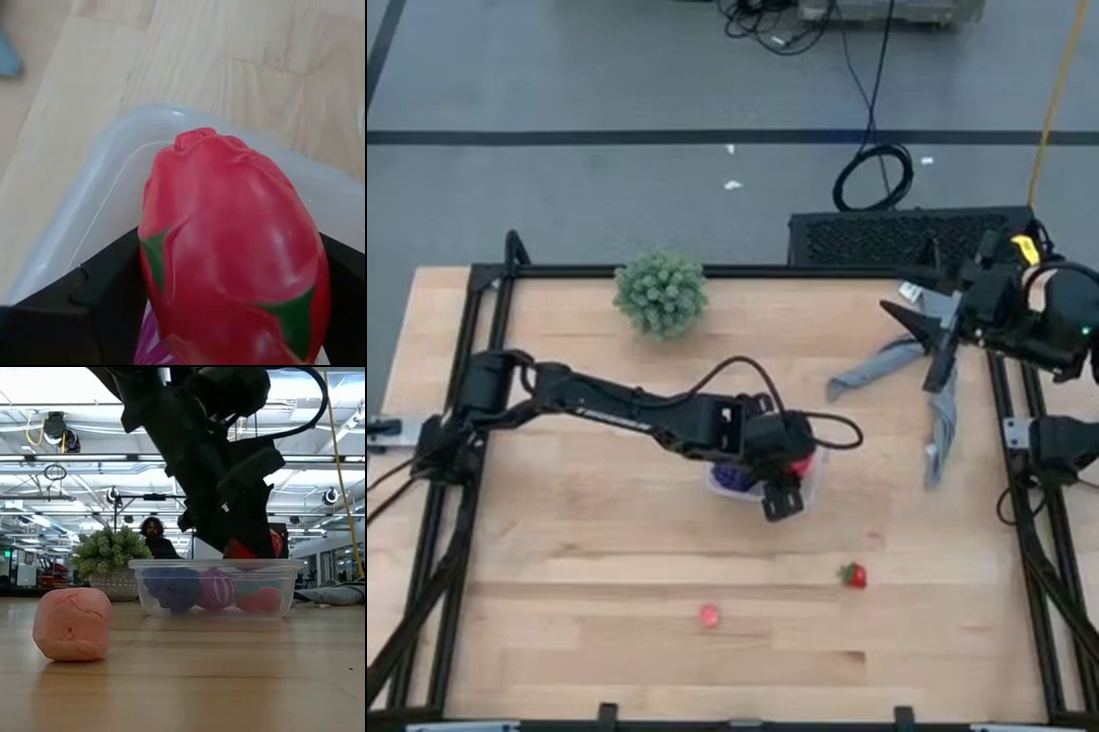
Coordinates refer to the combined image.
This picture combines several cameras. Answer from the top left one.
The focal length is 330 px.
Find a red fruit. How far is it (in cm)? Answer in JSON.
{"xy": [230, 265], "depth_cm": 7.0}
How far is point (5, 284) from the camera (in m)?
0.15
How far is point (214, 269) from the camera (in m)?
0.07
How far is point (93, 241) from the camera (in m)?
0.16
